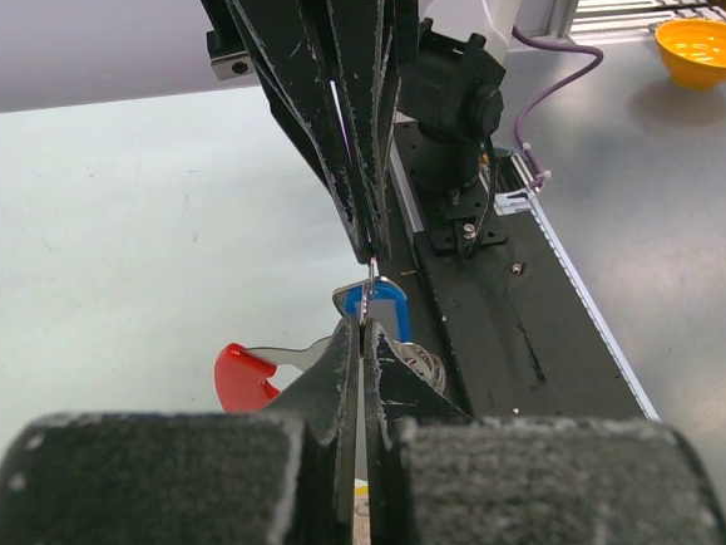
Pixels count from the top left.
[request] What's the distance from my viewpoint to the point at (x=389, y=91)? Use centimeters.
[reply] Close to 15.9 centimeters.
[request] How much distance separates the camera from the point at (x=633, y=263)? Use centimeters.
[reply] The point at (x=633, y=263) sits about 42.6 centimeters away.
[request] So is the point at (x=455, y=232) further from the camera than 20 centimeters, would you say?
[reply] Yes
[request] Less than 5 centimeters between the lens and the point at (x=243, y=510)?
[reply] Yes
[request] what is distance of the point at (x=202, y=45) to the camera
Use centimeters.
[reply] It's roughly 65.3 centimeters from the lens.
